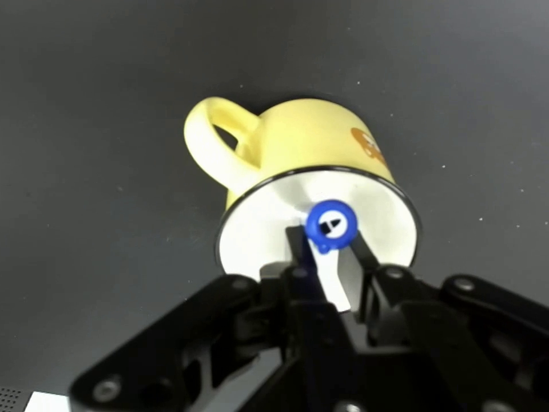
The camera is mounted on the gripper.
**Can you tell me whether the spot at 421,24 or the spot at 227,280 is closer to the camera? Use a full sentence.**
Comparing the spot at 421,24 with the spot at 227,280, the nearer to the camera is the spot at 227,280.

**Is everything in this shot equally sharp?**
No, the gripper in the foreground looks blurrier than the mug behind it.

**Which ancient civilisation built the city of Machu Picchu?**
Machu Picchu was built by the Inca in the fifteenth century.

**please estimate depth for the point at 331,224
I need it in cm. Use a full sentence.**
From where the picture was taken, the point at 331,224 is about 17.3cm away.

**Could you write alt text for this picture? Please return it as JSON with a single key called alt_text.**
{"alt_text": "A black robotic gripper holding a white object with a round blue end in front of a yellow mug lying on a dark surface."}

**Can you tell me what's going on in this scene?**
A black mechanical gripper reaches in from the bottom of the view, with a small white object that has a round blue end between its fingers. Behind it, a yellow mug with a white interior and a dark rim lies on a dark surface, its open end towards the gripper.

**Estimate the camera's range to the yellow cup at 317,137. I need it in cm. Use a full sentence.**
The distance from the camera to the yellow cup at 317,137 is 20.0cm.

